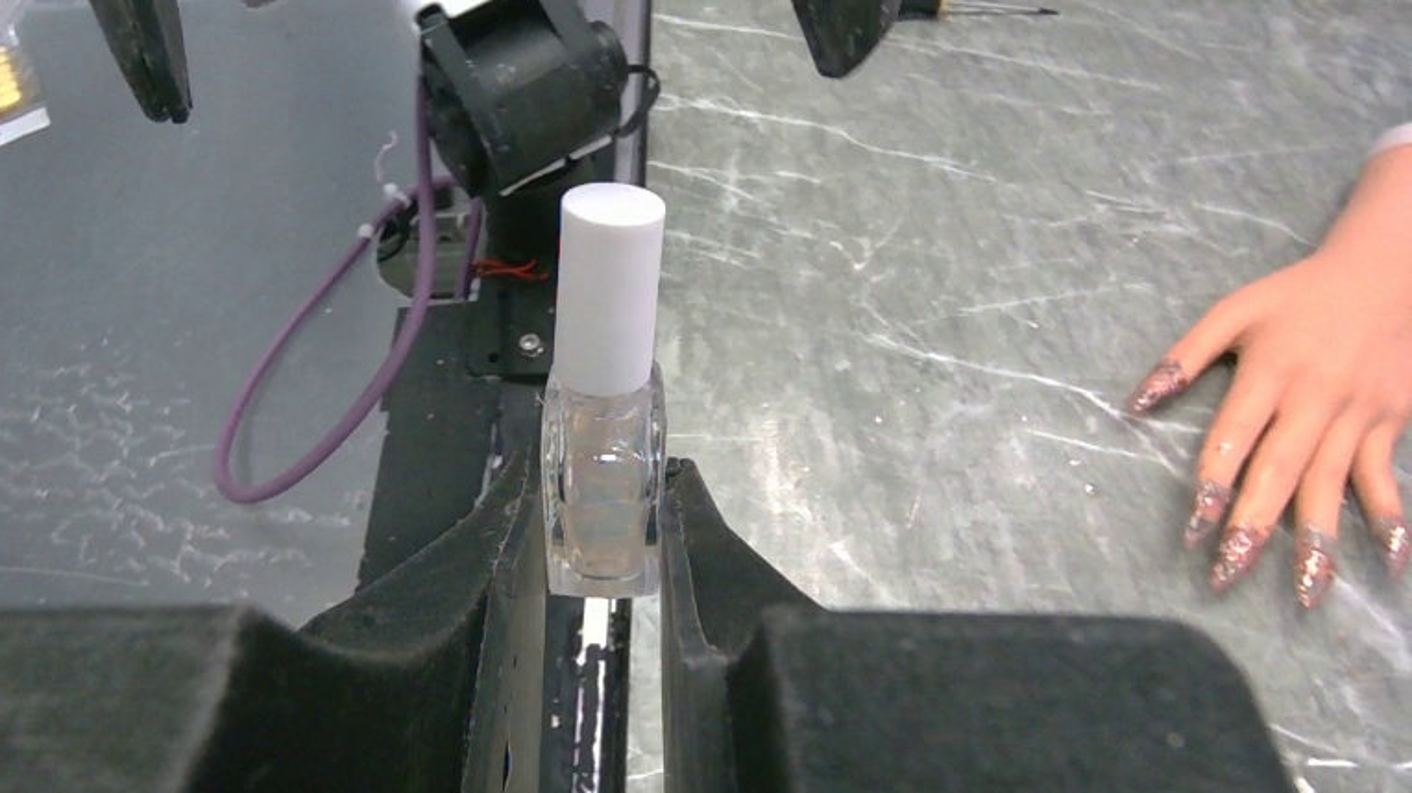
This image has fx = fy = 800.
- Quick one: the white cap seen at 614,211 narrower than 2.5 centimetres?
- yep
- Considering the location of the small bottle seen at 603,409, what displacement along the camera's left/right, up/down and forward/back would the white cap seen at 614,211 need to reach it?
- left 0.2 centimetres, down 2.8 centimetres and forward 1.2 centimetres
